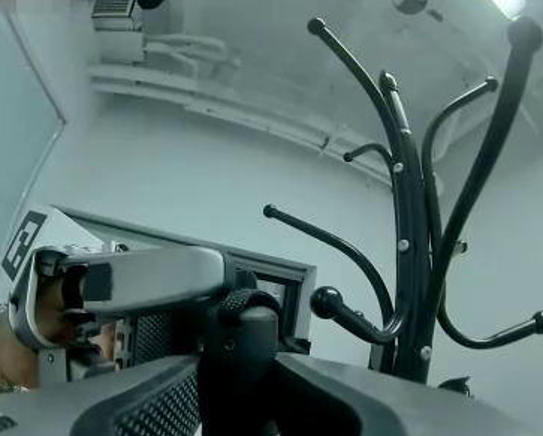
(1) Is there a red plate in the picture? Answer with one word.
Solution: No
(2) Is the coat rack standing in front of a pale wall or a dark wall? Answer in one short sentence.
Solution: It is in front of a pale wall.
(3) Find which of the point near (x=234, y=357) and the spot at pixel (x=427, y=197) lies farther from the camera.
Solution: the spot at pixel (x=427, y=197)
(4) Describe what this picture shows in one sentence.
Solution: A dark coat rack with curved, ball-tipped hooks stands in a room with pale walls and pipes along the ceiling, with grey and black gripper parts in the foreground.
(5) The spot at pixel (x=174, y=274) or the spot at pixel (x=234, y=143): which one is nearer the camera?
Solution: the spot at pixel (x=174, y=274)
